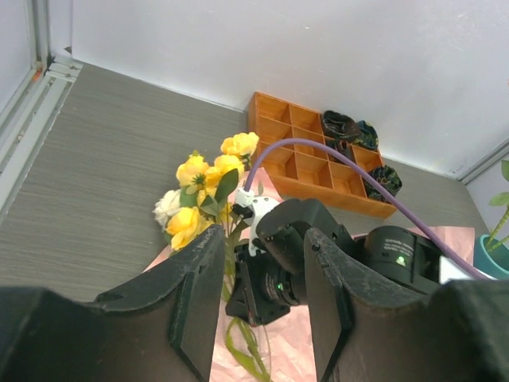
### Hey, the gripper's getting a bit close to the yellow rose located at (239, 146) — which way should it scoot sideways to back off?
Right.

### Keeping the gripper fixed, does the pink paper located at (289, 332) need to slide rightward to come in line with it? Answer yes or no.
No.

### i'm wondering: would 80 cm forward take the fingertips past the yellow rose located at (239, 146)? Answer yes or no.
Yes.

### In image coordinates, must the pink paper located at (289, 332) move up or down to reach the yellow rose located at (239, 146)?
Up.

